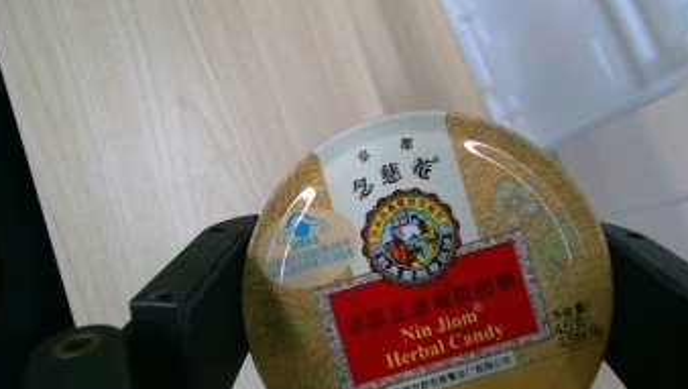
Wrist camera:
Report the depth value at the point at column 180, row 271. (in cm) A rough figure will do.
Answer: ~8 cm
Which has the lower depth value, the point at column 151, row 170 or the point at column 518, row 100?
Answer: The point at column 518, row 100
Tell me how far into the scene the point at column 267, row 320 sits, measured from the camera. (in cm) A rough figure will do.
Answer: ~8 cm
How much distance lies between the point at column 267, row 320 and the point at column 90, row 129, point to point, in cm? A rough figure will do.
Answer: ~16 cm
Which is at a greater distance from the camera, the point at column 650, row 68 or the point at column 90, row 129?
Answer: The point at column 90, row 129
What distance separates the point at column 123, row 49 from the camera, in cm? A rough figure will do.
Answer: ~20 cm
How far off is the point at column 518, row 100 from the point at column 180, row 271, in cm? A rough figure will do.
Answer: ~10 cm
